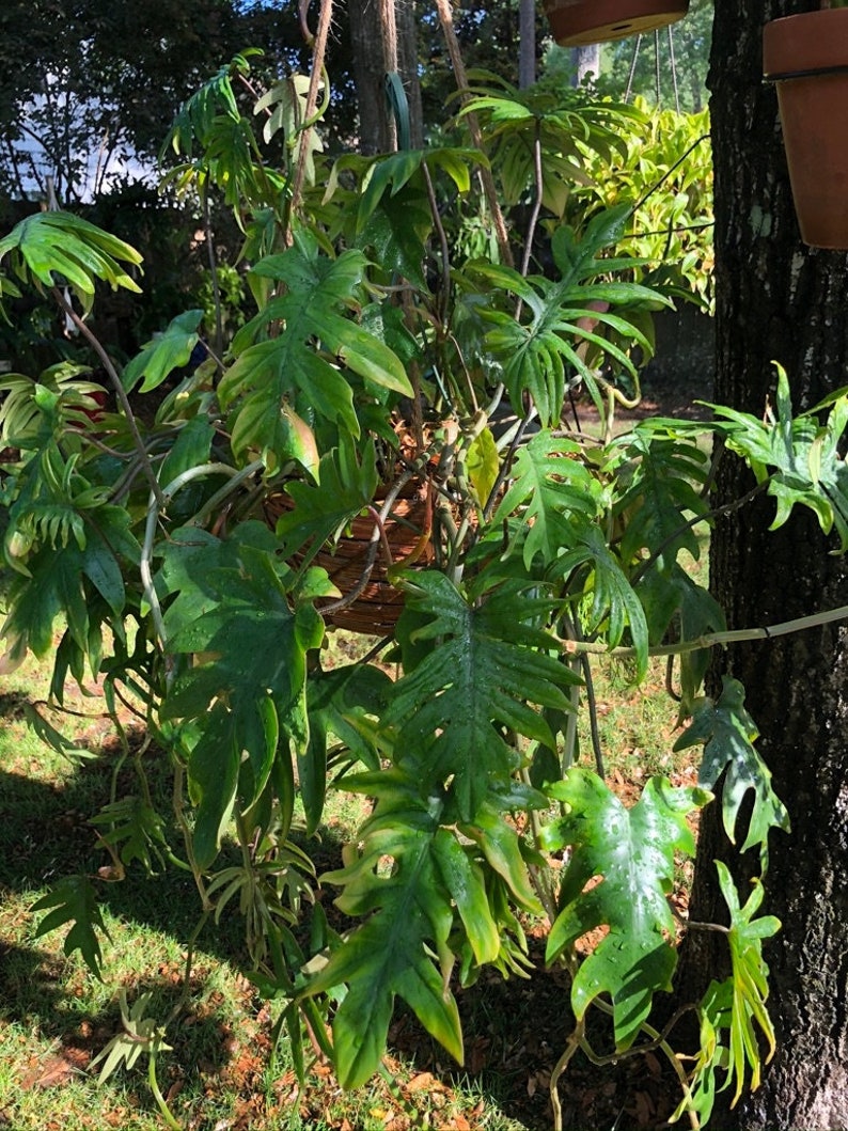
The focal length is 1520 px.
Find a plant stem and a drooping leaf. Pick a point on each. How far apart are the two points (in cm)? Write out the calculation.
Plant stem: pixel (116, 388), depth ≈ 173.2 cm
Drooping leaf: pixel (235, 672), depth ≈ 156.1 cm
Offset across the image ≈ 34.9 cm
Depth offset = 173.2 − 156.1 = 17.1 cm
Total distance = √(offset across the image² + depth offset²) = √(34.9² + 17.1²) = 38.9 cm
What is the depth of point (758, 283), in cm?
199.7
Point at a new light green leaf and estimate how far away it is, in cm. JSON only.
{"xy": [618, 889], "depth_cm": 159.5}
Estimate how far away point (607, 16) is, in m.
2.092
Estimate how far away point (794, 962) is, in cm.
220.2
